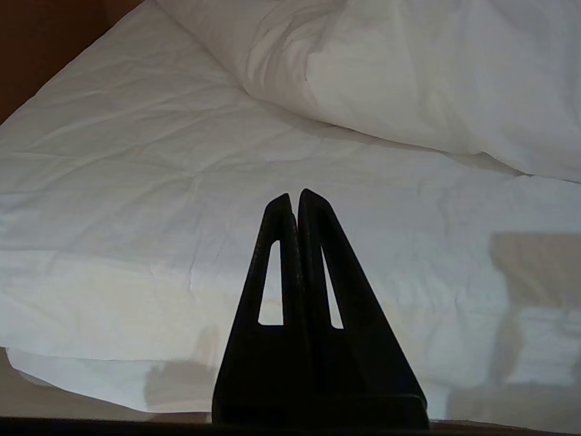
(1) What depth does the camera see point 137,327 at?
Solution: The camera is 49.7 cm from point 137,327.
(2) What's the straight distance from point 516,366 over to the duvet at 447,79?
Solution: Around 34.8 cm.
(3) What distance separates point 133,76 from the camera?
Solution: I'd say 71.6 cm.
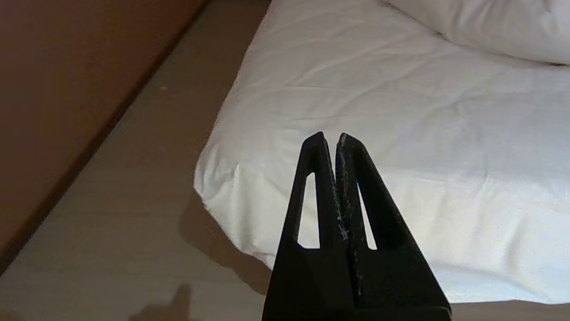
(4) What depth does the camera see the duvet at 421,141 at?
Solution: The camera is 48.8 cm from the duvet at 421,141.
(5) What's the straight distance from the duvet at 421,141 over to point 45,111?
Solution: Around 113.3 cm.
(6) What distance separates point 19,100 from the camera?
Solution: I'd say 103.2 cm.
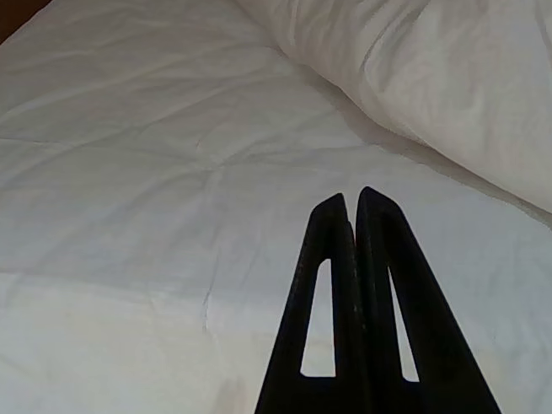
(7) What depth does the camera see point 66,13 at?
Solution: The camera is 81.6 cm from point 66,13.
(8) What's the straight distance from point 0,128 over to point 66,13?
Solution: Around 29.9 cm.
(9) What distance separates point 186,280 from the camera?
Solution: I'd say 45.6 cm.
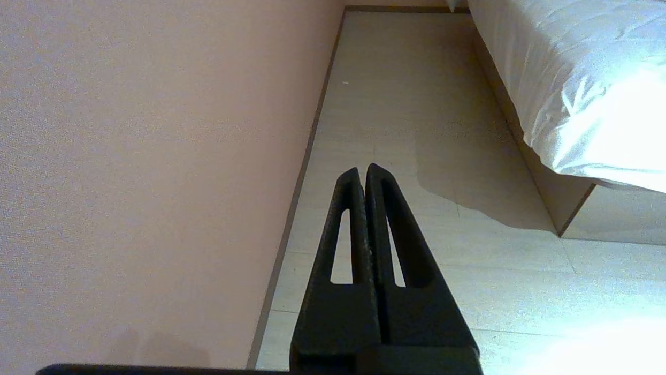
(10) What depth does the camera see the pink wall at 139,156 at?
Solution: The camera is 38.8 cm from the pink wall at 139,156.
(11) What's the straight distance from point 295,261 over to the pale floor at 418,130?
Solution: Around 81.5 cm.
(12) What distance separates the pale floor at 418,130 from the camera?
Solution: I'd say 152.2 cm.
